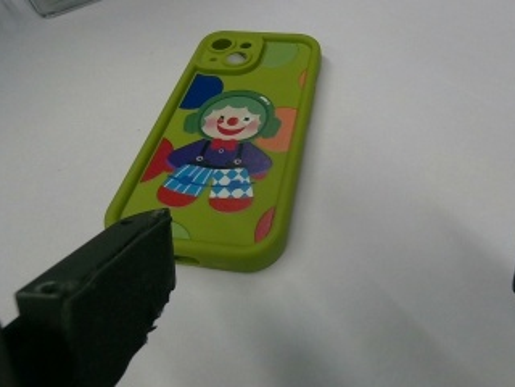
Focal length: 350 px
width across the soft lime-green silicone phone case - 7.5 cm
